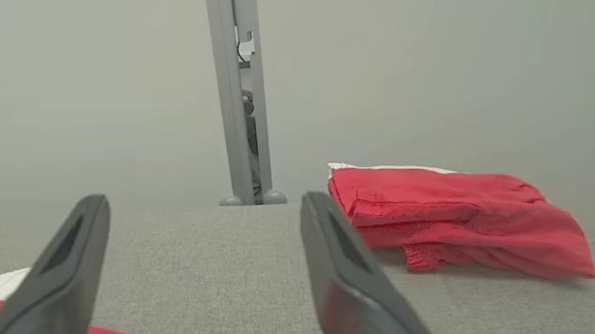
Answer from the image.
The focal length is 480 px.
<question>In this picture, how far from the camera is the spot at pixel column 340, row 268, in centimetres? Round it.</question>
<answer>I'd say 9 centimetres.</answer>
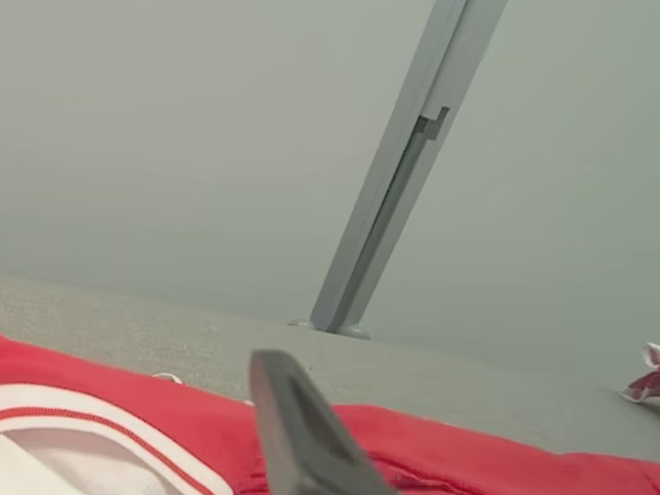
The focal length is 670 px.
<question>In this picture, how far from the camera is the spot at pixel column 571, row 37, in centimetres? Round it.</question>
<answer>I'd say 78 centimetres.</answer>
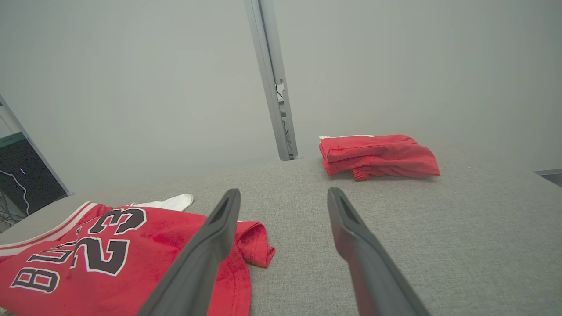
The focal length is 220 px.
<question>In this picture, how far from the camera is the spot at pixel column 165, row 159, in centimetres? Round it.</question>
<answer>I'd say 82 centimetres.</answer>
